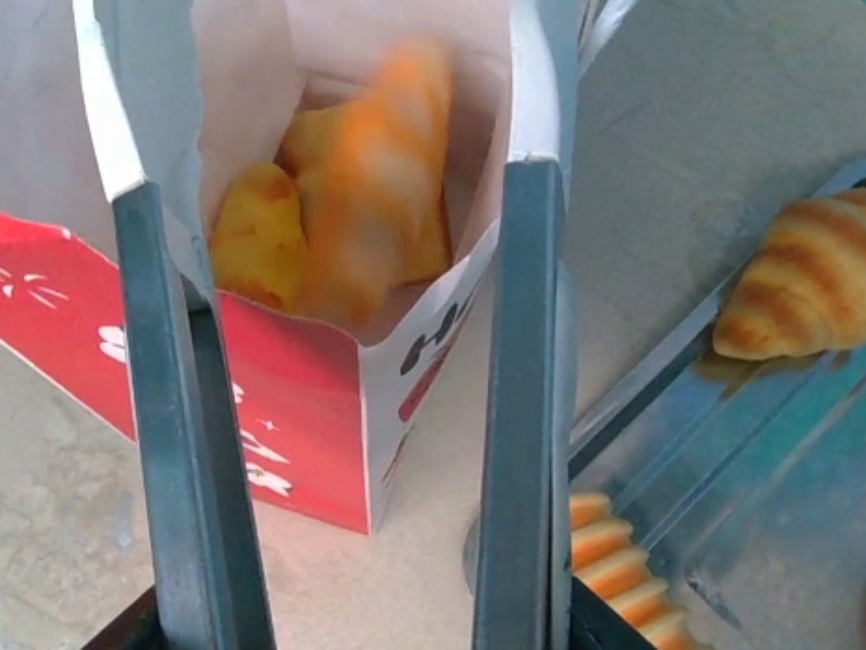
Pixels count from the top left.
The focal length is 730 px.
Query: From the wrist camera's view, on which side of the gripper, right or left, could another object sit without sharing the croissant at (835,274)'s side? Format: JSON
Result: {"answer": "left"}
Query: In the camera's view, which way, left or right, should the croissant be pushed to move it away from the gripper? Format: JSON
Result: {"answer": "right"}
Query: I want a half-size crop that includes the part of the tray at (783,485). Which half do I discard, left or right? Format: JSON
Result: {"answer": "left"}
